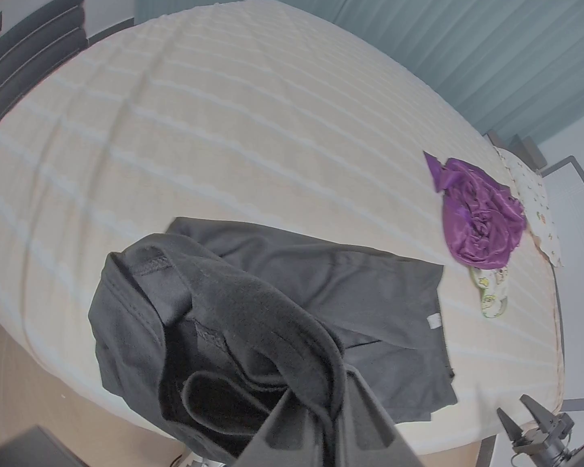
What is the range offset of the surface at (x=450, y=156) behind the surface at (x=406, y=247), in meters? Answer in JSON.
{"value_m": 0.218}
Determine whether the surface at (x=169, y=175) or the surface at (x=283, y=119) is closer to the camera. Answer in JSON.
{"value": "surface at (x=169, y=175)"}
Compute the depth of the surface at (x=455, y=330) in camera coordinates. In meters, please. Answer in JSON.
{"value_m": 0.259}
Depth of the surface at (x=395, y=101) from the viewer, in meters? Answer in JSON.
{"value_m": 0.534}
